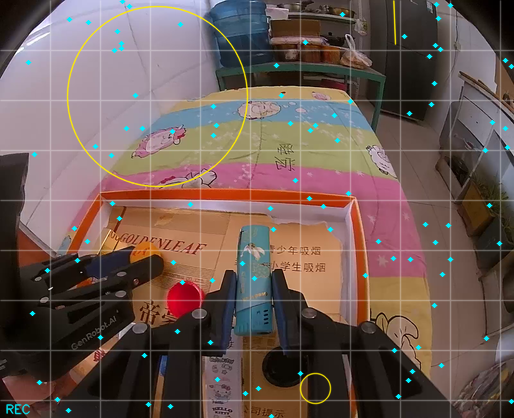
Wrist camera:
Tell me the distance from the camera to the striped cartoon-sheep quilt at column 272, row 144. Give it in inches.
10.2 in
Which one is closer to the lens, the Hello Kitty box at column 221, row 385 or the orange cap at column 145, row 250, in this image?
The Hello Kitty box
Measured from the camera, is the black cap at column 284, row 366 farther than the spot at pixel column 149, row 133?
No
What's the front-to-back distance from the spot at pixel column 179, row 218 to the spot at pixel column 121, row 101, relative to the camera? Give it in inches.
4.4 in
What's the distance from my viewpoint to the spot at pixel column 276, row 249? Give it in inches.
6.4 in
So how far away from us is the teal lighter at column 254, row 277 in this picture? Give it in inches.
4.6 in
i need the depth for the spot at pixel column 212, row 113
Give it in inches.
14.4 in
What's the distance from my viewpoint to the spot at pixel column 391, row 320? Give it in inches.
4.5 in
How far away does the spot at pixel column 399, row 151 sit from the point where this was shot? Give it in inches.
40.7 in
